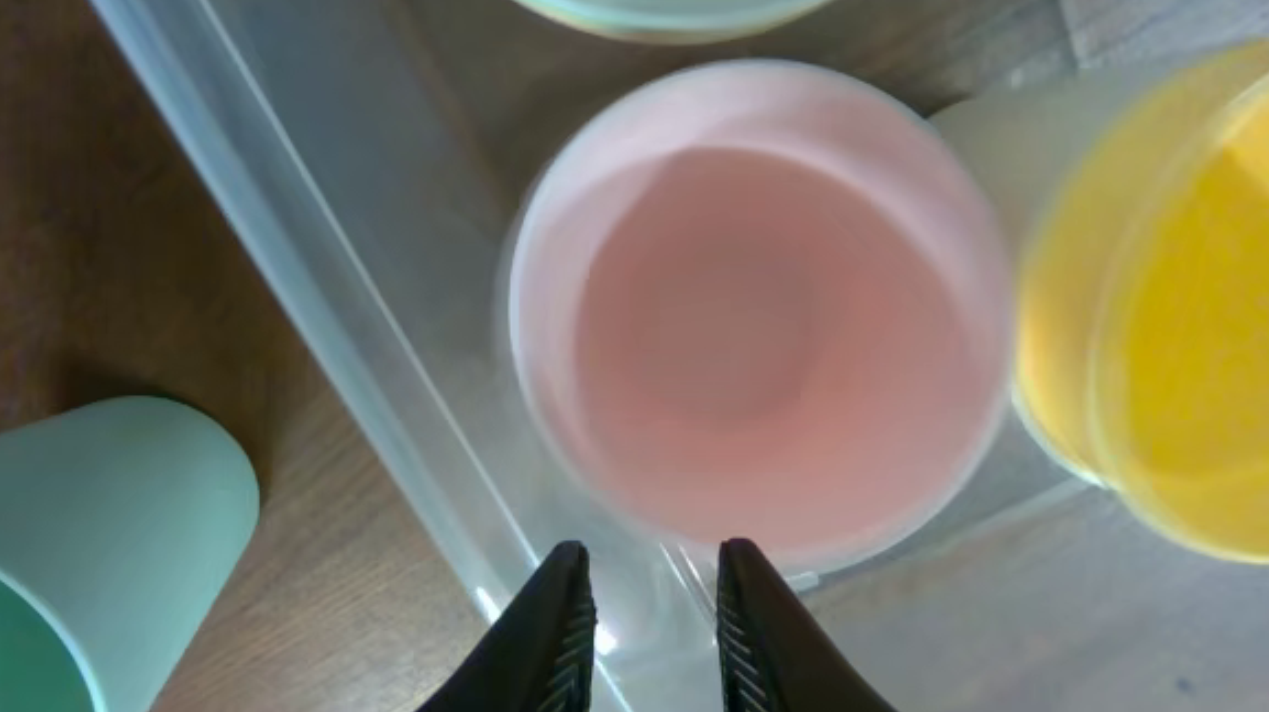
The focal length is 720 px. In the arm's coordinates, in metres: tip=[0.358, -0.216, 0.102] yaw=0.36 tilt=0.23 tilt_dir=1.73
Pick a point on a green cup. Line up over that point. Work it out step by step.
Green cup: pixel (111, 491)
Spot straight below the gripper: (650, 494)
Error right in the picture ≈ -0.115 m
Error up in the picture ≈ -0.016 m
Picture right, in the arm's axes = (cos(yaw), sin(yaw)) = (cos(0.36), sin(0.36)) = (0.936, 0.352)
Picture up, in the arm's axes = (-sin(yaw), cos(yaw)) = (-0.352, 0.936)
Move = error right * picture right + error up * picture up = -0.115 * (0.936, 0.352) + (-0.016) * (-0.352, 0.936) = (-0.102, -0.055) m
Goal = tip + move = (0.358, -0.216) + (-0.102, -0.055) = (0.256, -0.271) m
Distance to move = sqrt((-0.102)^2 + (-0.055)^2) = 0.116 m
Already lined up (within 0.02 m)? 0.116 >= 0.02, so no
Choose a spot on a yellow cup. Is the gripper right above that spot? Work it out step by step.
Yellow cup: pixel (1146, 227)
Spot straight below the gripper: (650, 494)
Error right in the picture ≈ 0.062 m
Error up in the picture ≈ 0.047 m
Picture right, in the arm's axes = (cos(yaw), sin(yaw)) = (cos(0.36), sin(0.36)) = (0.936, 0.352)
Picture up, in the arm's axes = (-sin(yaw), cos(yaw)) = (-0.352, 0.936)
Move = error right * picture right + error up * picture up = 0.062 * (0.936, 0.352) + 0.047 * (-0.352, 0.936) = (0.041, 0.066) m
Goal = tip + move = (0.358, -0.216) + (0.041, 0.066) = (0.399, -0.150) m
Distance to move = sqrt(0.041^2 + 0.066^2) = 0.078 m
Lined up (within 0.02 m)? 0.078 >= 0.02, so no
